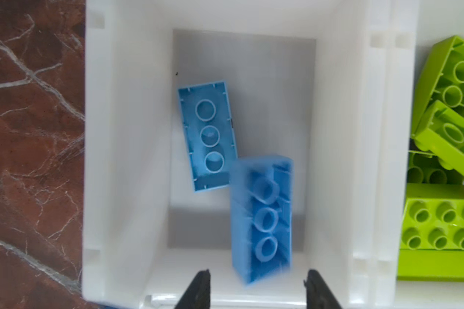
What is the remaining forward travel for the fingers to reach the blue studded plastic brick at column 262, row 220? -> Approximately 4.2 centimetres.
